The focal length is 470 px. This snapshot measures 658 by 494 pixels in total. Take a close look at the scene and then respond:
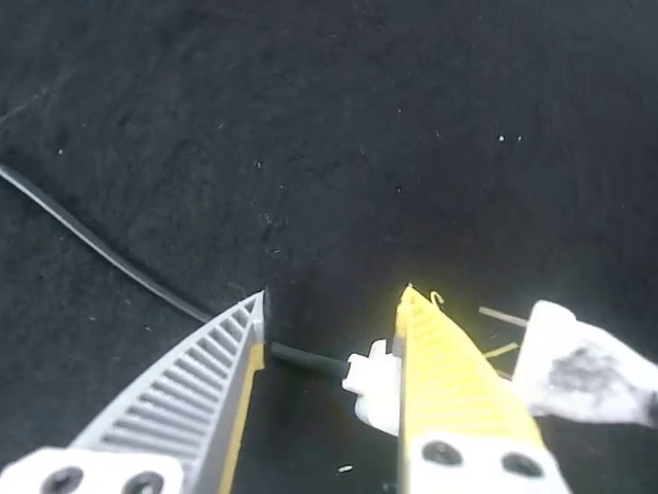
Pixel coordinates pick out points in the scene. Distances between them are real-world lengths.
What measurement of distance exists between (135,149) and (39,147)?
0.092ft

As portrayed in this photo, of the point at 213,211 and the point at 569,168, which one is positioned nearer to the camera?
the point at 213,211

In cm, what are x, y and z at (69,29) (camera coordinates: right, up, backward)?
(-8.4, 7.1, -15.9)

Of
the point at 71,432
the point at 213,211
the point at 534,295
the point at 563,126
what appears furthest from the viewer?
the point at 563,126

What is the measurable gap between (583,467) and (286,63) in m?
0.185

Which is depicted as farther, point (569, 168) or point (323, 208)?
point (569, 168)

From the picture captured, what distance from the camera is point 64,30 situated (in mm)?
158

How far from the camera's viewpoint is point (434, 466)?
0.066 m

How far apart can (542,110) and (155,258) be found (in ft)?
0.563

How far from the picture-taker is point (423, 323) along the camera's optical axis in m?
0.107

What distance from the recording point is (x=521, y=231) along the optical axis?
18.8 cm

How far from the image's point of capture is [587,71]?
0.713 ft

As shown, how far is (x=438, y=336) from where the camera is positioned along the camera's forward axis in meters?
0.103

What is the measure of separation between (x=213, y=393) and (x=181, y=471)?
0.021 meters

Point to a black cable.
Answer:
[103, 248]

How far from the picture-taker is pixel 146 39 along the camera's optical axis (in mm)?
165

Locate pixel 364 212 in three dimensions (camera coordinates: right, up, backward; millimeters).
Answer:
(18, 10, -172)

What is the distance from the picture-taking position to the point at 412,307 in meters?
0.114
